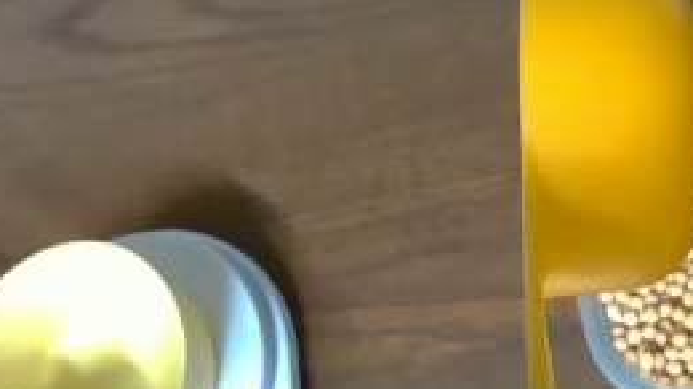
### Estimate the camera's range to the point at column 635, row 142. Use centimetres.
It's about 10.2 cm away.

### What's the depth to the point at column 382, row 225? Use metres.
The camera is 0.466 m from the point at column 382, row 225.

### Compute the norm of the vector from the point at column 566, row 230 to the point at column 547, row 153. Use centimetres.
The distance is about 1.0 cm.

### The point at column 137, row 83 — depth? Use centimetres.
Around 55.5 cm.

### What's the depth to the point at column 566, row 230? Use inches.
Looks like 4.1 in.

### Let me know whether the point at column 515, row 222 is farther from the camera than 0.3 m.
Yes

